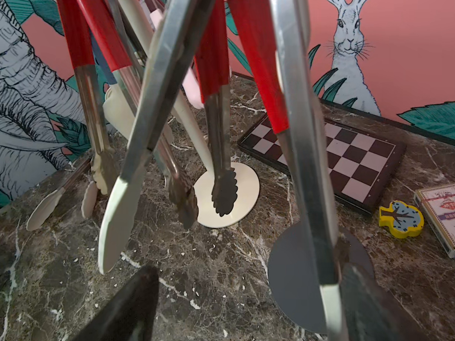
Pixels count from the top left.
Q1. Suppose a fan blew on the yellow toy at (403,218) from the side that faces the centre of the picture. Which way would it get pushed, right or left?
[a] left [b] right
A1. b

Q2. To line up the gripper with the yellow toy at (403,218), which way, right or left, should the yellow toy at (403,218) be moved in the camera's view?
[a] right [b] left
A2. b

